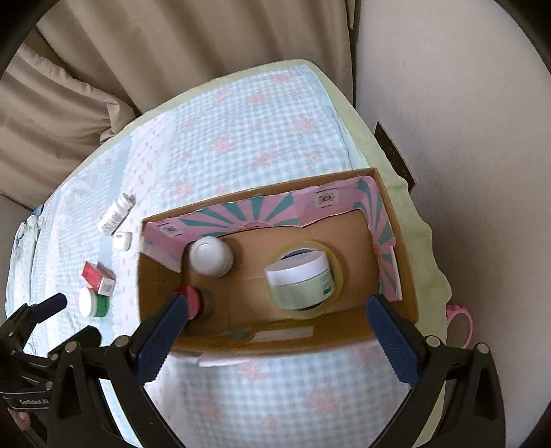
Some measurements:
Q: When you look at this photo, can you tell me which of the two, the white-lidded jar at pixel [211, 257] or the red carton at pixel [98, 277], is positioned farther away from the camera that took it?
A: the red carton
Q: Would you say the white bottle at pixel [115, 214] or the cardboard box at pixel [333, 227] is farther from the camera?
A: the white bottle
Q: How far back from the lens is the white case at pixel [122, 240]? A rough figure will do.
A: 15 inches
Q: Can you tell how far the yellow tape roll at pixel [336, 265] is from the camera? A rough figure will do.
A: 10 inches
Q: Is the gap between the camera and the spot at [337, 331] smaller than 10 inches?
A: yes
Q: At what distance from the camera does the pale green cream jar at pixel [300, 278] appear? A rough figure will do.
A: 8 inches
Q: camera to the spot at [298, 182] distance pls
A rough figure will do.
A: 9 inches
